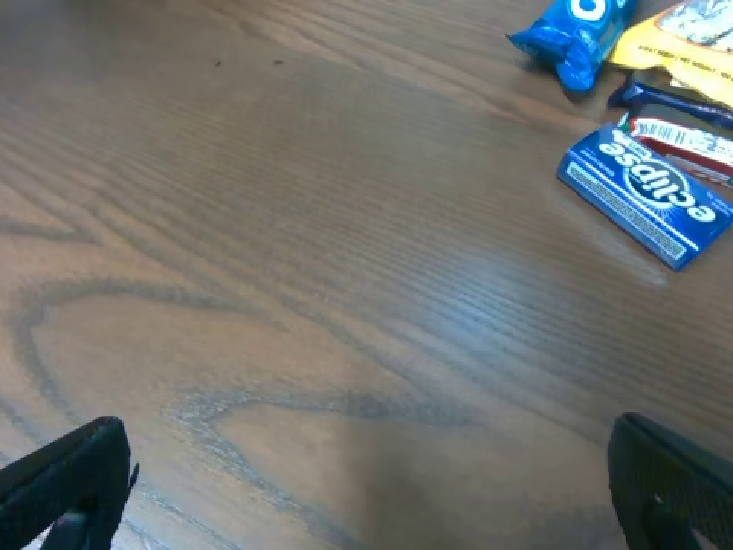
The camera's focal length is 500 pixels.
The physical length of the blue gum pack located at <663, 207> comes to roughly 7.5 centimeters.
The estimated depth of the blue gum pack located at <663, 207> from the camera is 22.8 centimeters.
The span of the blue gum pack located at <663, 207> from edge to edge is 3.7 centimeters.
